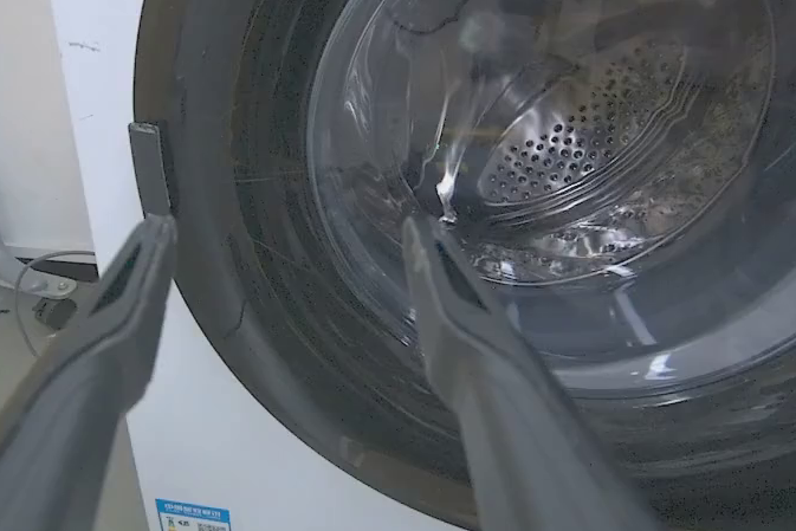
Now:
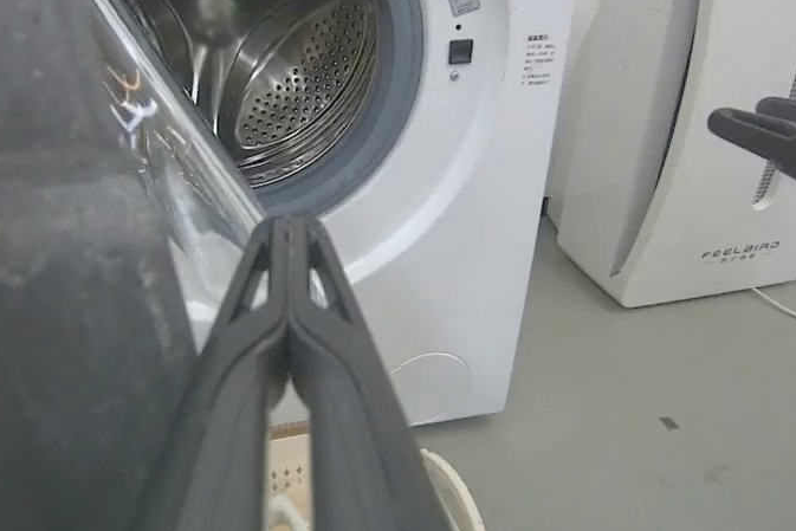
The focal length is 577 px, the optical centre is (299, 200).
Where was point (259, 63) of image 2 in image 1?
[525, 107]
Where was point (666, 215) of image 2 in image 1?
out of view
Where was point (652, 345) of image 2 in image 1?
out of view
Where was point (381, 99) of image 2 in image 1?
[776, 211]
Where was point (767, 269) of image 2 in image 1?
out of view
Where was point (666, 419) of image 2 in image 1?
out of view
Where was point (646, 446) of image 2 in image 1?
out of view
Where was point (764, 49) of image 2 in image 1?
out of view
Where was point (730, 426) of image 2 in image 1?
out of view
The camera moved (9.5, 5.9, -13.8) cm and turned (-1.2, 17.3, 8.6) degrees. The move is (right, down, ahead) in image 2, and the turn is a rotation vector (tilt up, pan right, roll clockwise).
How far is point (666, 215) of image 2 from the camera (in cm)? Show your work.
Match in image 1: out of view, so can't triangulate
Estimated depth ≈ 84.0 cm
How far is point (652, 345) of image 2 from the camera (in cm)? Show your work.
Match in image 1: out of view, so can't triangulate
Estimated depth ≈ 85.3 cm
